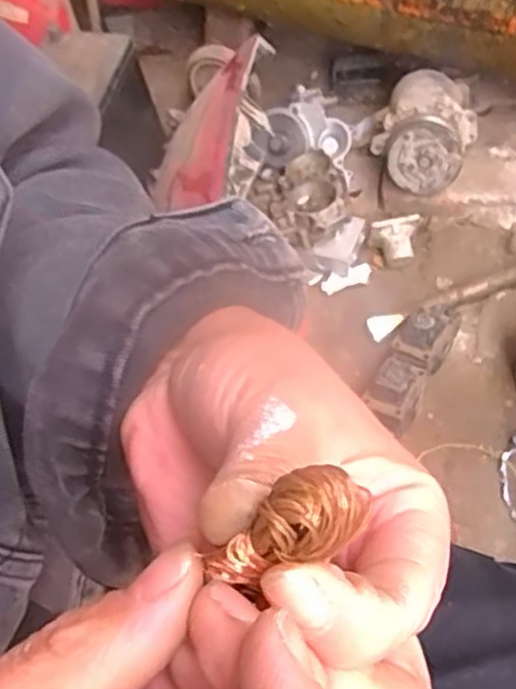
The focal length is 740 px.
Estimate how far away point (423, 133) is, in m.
0.98
